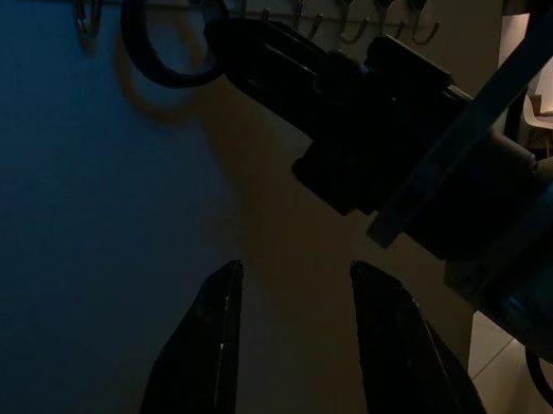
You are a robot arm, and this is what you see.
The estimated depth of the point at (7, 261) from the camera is 6.9 inches.
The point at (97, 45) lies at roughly 7.4 inches from the camera.
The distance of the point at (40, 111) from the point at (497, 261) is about 7.3 inches.
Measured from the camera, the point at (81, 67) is 7.3 inches away.
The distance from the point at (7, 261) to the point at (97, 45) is 4.0 inches.
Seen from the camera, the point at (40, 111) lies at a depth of 6.9 inches.
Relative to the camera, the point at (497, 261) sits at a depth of 5.3 inches.
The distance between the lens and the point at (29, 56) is 6.7 inches.
